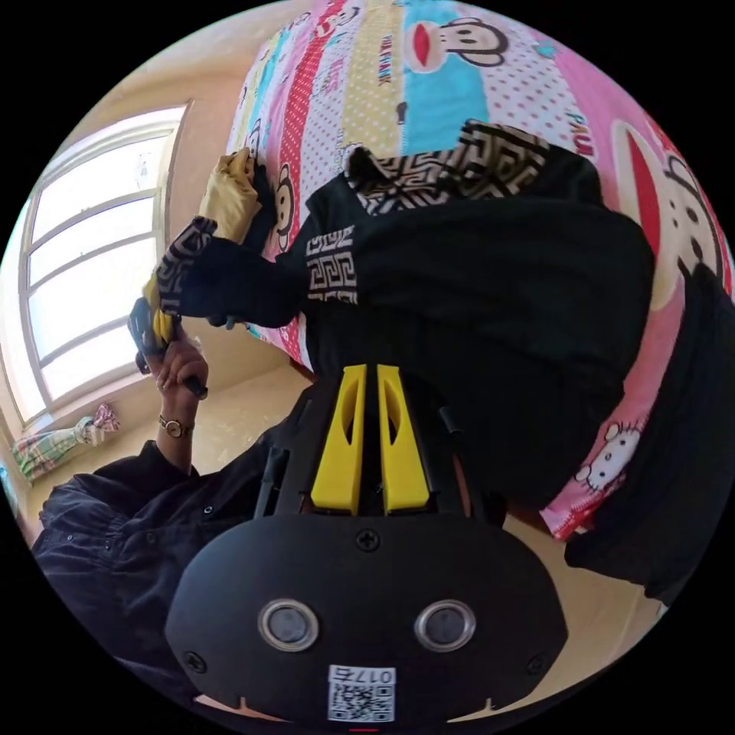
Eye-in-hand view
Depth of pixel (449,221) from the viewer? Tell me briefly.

6.5 inches.

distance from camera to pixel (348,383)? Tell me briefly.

4.1 inches, roughly.

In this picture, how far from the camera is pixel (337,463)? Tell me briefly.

About 2.7 inches.

